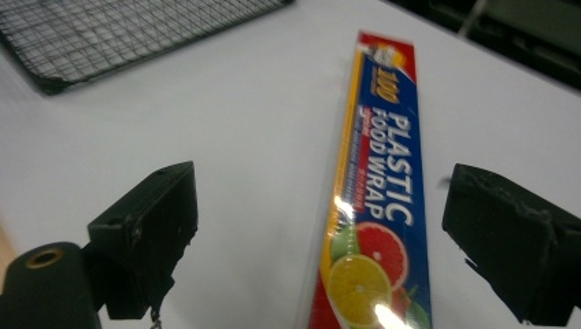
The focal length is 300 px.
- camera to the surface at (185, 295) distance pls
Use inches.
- 6.8 inches or so.
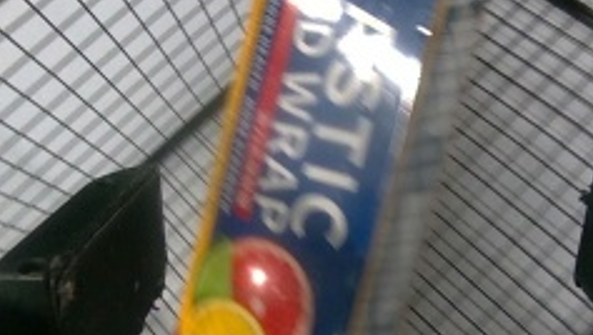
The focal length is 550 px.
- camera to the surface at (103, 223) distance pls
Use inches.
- 2.9 inches or so.
